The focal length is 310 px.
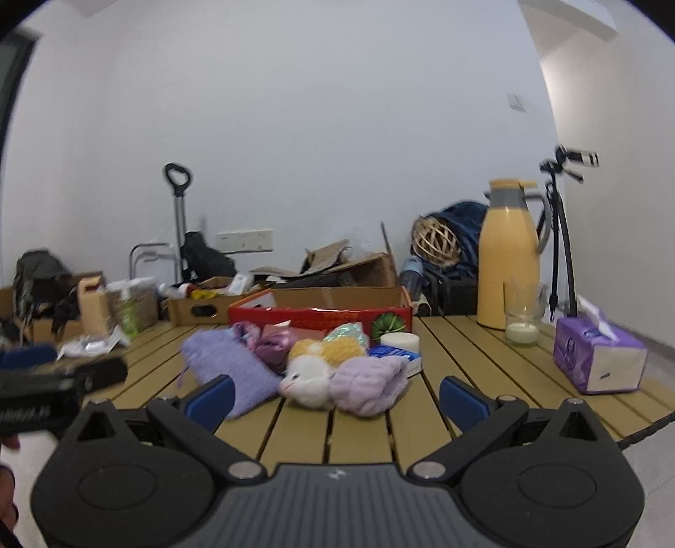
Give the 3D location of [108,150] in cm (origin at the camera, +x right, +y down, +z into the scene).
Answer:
(-123.3, -82.5, 118.6)

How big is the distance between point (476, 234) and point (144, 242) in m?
1.450

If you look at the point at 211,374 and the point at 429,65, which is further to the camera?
the point at 429,65

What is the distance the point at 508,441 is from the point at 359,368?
260 millimetres

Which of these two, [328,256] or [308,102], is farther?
[308,102]

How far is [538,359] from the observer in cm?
41.4

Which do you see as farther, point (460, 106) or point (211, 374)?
point (460, 106)

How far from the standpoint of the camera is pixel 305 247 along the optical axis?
4.175ft

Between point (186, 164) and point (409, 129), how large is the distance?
1.000 meters

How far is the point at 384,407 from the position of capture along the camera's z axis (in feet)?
1.016

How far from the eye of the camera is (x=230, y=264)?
111.0cm

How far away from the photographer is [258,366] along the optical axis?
0.378m

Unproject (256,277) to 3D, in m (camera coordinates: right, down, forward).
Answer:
(-0.252, -0.083, 0.936)

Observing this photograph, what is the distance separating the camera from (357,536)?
0.128 feet

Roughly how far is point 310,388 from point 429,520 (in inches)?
11.34

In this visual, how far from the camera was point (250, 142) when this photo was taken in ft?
3.912

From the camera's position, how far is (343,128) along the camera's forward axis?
1170 millimetres
